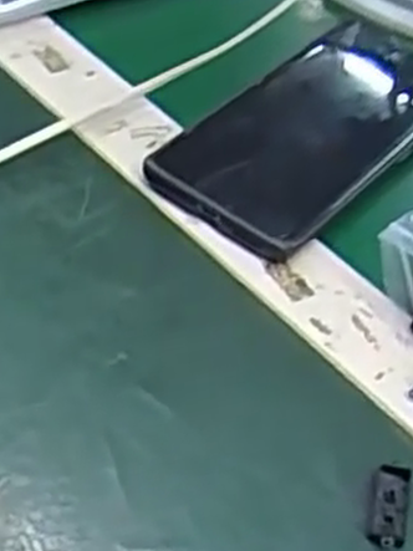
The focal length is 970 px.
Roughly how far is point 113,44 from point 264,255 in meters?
0.17

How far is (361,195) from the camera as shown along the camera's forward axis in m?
0.42

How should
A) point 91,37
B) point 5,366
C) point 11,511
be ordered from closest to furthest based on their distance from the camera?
point 11,511 → point 5,366 → point 91,37

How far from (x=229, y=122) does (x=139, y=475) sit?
0.606ft

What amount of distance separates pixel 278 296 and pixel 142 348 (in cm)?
5.9

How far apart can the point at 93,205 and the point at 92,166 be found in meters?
0.03

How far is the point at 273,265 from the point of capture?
390 millimetres

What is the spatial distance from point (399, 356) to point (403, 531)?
7.5 cm

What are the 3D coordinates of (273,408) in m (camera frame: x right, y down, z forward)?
(0.024, 0.048, 0.346)

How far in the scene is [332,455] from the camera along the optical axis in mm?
333

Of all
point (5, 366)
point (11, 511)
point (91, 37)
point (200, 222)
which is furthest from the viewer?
point (91, 37)

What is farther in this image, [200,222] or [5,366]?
[200,222]

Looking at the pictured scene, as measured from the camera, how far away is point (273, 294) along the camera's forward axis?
1.245 feet

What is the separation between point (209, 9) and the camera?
540mm

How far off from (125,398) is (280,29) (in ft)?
0.75

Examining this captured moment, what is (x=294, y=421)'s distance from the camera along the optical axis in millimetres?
343

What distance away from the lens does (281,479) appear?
32.5 centimetres

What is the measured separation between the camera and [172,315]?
1.228 ft

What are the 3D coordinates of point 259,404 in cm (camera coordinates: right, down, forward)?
(1.9, 4.7, 34.6)

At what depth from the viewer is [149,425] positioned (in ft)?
1.09

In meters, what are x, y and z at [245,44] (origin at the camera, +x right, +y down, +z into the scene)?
(0.018, -0.110, 0.478)

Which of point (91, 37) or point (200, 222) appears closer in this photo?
point (200, 222)

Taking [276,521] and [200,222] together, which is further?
[200,222]
